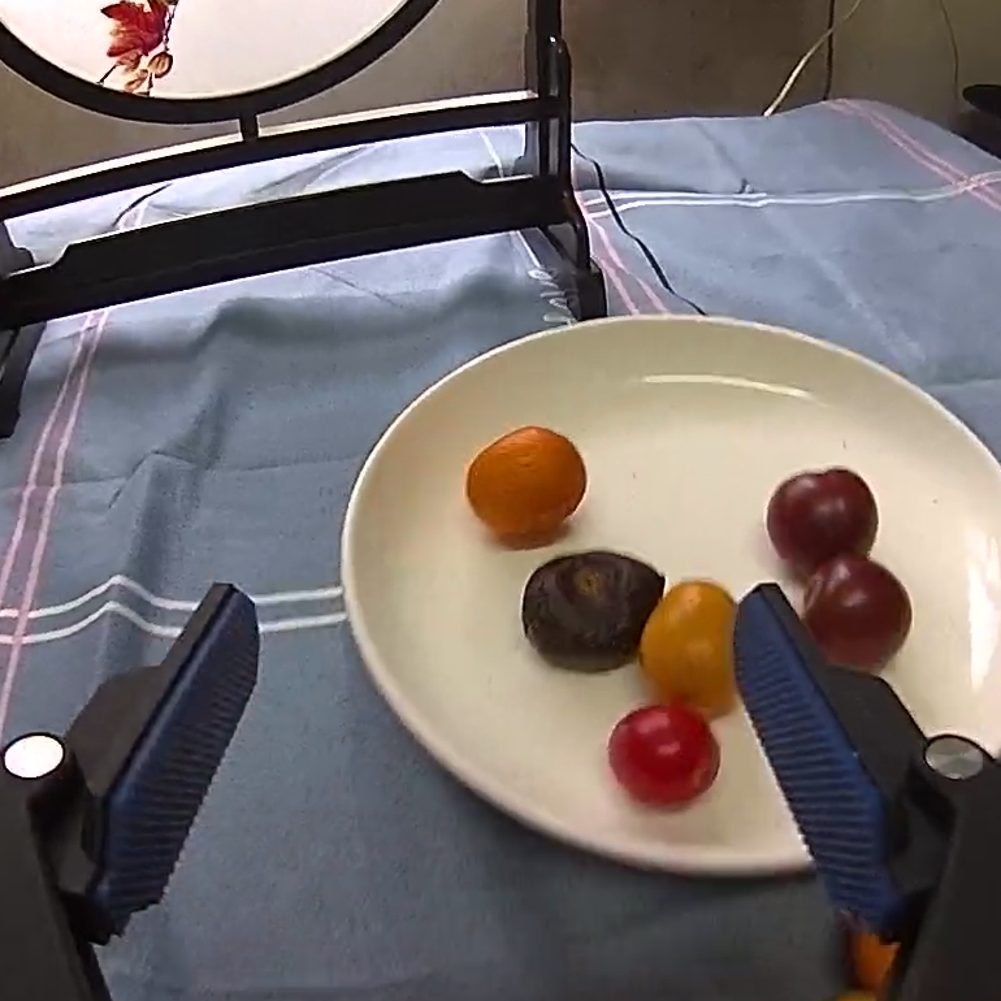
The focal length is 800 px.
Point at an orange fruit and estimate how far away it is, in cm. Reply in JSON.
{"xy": [529, 475], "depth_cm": 27.9}
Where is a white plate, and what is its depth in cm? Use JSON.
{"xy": [688, 416], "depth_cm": 34.6}
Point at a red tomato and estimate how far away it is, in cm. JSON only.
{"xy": [667, 757], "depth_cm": 19.9}
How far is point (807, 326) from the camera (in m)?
0.422
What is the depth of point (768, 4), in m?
1.060
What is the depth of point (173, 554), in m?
0.299
